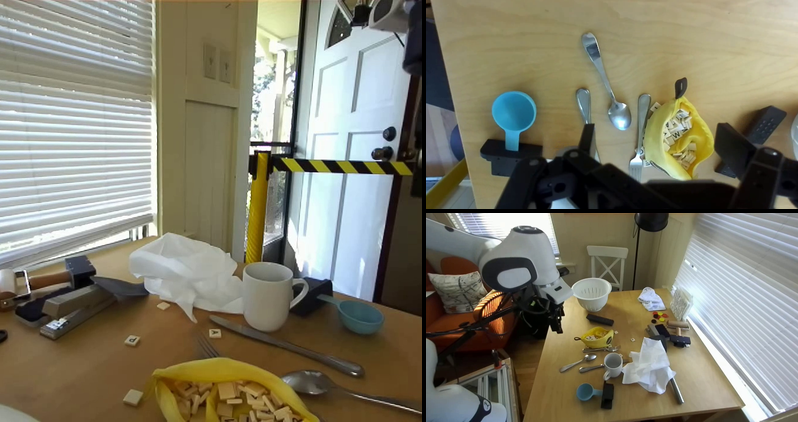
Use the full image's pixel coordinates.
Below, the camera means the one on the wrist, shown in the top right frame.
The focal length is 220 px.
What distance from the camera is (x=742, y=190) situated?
7.9cm

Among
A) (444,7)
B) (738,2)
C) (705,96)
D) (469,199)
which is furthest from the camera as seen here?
(469,199)

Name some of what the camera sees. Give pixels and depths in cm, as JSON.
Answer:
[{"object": "fork", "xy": [642, 115], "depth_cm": 43.6}, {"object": "silver spoon", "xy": [620, 115], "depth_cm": 42.9}]

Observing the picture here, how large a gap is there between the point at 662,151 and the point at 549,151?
0.733 feet

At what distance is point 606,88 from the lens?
42.0cm

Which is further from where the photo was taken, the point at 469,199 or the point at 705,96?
the point at 469,199

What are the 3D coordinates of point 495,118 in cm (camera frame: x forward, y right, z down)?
(38.6, -19.9, 2.5)

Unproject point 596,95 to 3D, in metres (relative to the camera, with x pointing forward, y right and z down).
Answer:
(0.423, -0.030, -0.018)

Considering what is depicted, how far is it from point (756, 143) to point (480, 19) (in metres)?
0.56

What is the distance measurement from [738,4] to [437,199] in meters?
1.09

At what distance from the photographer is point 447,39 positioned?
14.70 inches

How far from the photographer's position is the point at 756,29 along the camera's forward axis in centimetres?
40.0

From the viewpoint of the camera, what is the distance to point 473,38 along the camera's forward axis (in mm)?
375

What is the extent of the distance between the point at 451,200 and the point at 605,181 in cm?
140.7

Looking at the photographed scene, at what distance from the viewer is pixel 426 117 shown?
119.4 cm

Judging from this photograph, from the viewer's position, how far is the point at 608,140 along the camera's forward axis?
1.493 ft

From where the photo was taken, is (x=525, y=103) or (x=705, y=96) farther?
(x=705, y=96)

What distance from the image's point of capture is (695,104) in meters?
0.44
